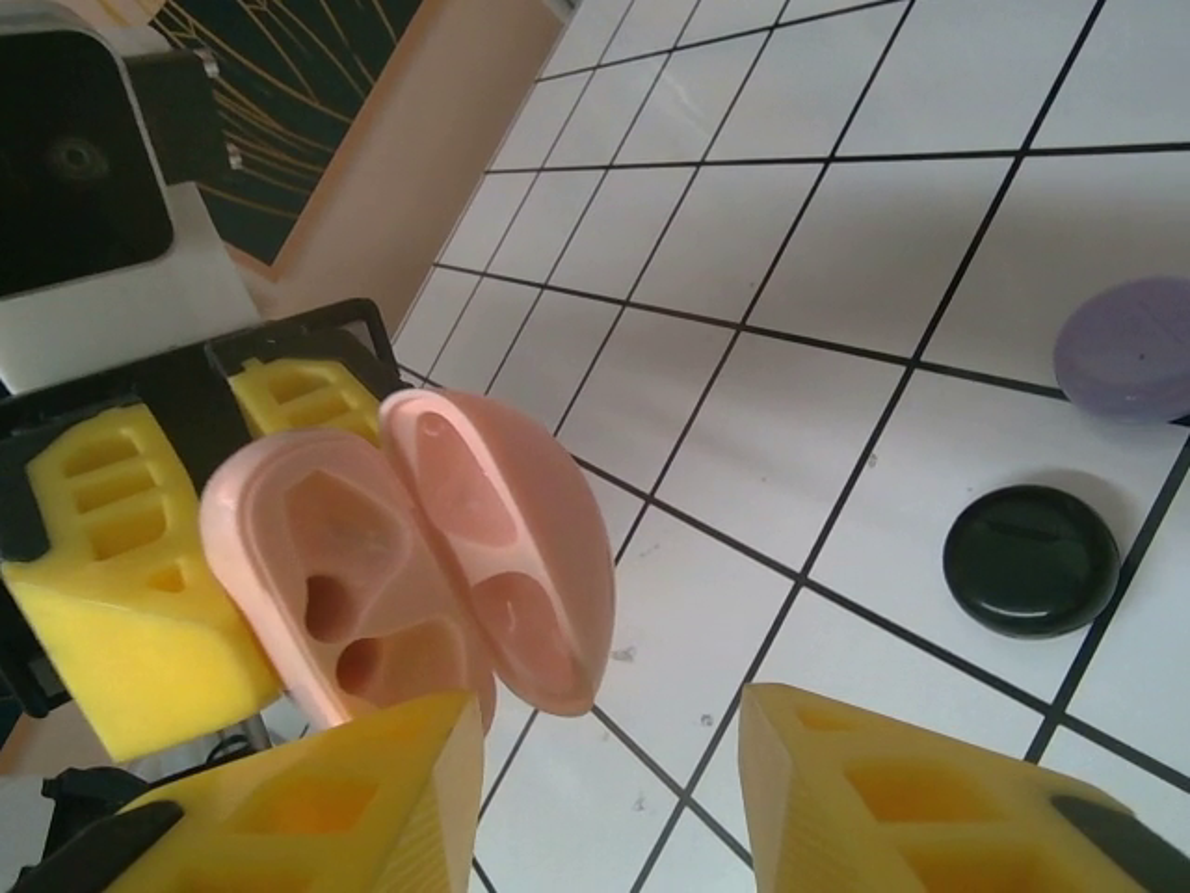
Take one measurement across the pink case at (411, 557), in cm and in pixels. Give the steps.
Physical size: about 5.1 cm
Endpoints: (209, 560), (611, 556)
Size in pixels = sqrt((611 - 209)^2 + (560 - 556)^2) = 402 px
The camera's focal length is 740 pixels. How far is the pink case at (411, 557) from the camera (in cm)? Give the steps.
Distance = focal length * physical size / size in pixels = 740 * 5.1 / 402 = 9.4 cm
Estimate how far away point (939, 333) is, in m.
0.299
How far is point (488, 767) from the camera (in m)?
0.382
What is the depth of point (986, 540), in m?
0.237
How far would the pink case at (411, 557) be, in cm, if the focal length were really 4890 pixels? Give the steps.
Distance = focal length * physical size / size in pixels = 4890 * 5.1 / 402 = 62.0 cm
